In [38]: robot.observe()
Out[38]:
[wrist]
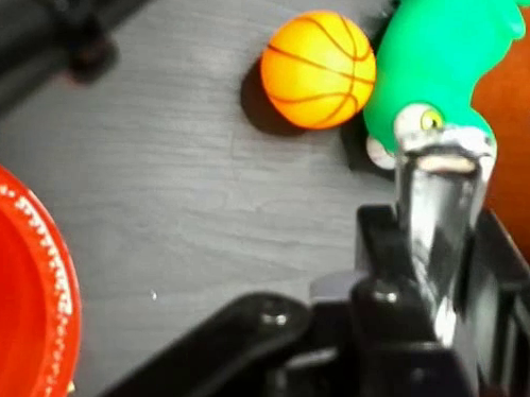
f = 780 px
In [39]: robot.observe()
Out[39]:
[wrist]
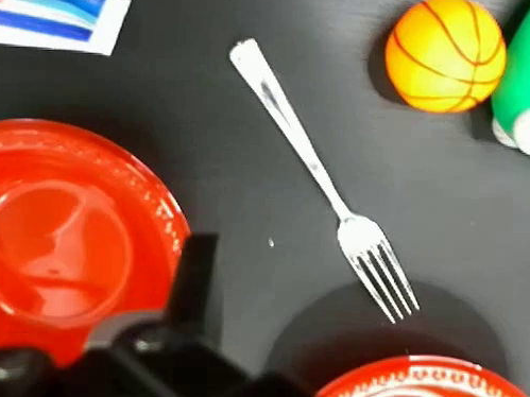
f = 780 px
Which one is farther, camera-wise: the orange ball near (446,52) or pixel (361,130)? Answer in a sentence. Of the orange ball near (446,52) and pixel (361,130), the one farther from the camera is pixel (361,130).
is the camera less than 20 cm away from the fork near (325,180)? No.
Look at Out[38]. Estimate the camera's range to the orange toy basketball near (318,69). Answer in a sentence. The estimated depth of the orange toy basketball near (318,69) from the camera is 40.4 cm.
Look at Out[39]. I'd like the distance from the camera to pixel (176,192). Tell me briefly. The distance between the lens and pixel (176,192) is 47.0 cm.
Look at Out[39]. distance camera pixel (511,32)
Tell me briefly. Pixel (511,32) sits 45.0 cm from the camera.
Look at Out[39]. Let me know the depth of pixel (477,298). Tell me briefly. Pixel (477,298) has a depth from the camera of 49.0 cm.
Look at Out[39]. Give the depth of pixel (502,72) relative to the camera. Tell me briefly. Measured from the camera, pixel (502,72) is 41.0 cm away.
